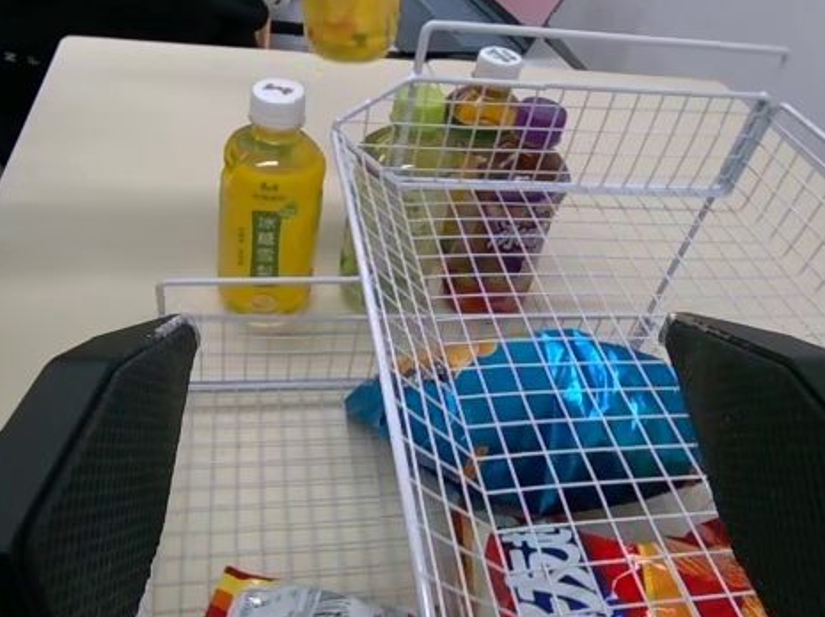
Input: In this image, is the yellow bottle at pixel column 275, row 165 narrower than 0.037 meters?
Output: No
Input: How long is the yellow bottle at pixel column 275, row 165 physically in meters? Digits only.
Output: 0.136
Input: What's the distance to the yellow bottle at pixel column 275, row 165 from the camera position in meters? Digits only.
Output: 0.368
